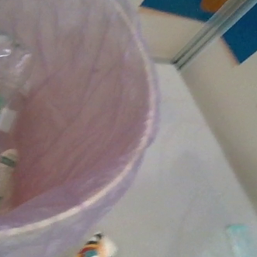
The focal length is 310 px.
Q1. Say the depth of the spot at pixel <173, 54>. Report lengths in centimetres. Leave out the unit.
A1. 91.5

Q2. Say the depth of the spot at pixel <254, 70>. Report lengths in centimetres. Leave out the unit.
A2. 80.0

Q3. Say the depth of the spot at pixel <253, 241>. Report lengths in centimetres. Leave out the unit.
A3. 68.2

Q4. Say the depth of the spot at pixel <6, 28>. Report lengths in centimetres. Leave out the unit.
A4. 31.2

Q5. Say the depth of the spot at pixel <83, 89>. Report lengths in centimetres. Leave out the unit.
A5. 29.8

